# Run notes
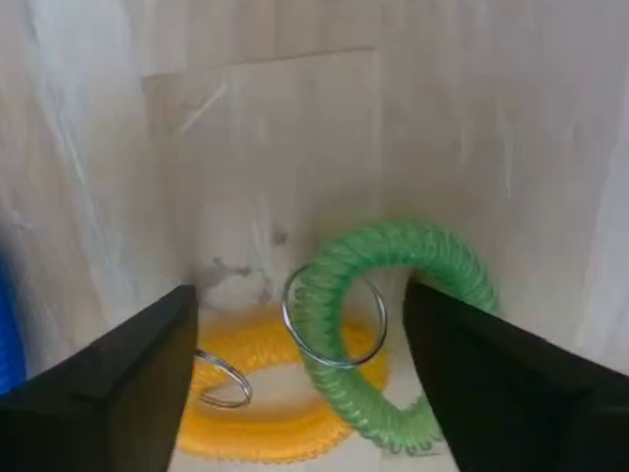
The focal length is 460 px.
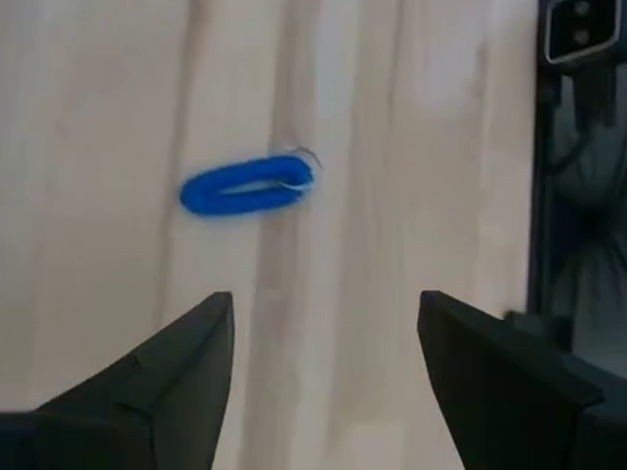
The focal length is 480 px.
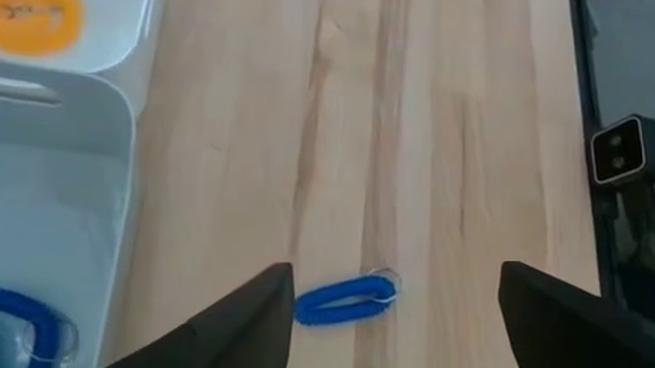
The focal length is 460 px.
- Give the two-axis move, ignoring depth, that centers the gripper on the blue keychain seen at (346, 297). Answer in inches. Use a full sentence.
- To aim the arm at the blue keychain seen at (346, 297), jog it 0.5 inches left and 3.9 inches down.
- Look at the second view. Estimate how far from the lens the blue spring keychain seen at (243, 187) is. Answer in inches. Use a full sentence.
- The blue spring keychain seen at (243, 187) has a depth from the camera of 8.9 inches.
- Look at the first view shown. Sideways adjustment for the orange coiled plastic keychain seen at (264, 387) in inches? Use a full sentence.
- The arm's lateral step to align the jaws with the orange coiled plastic keychain seen at (264, 387) is 0.3 inches left.
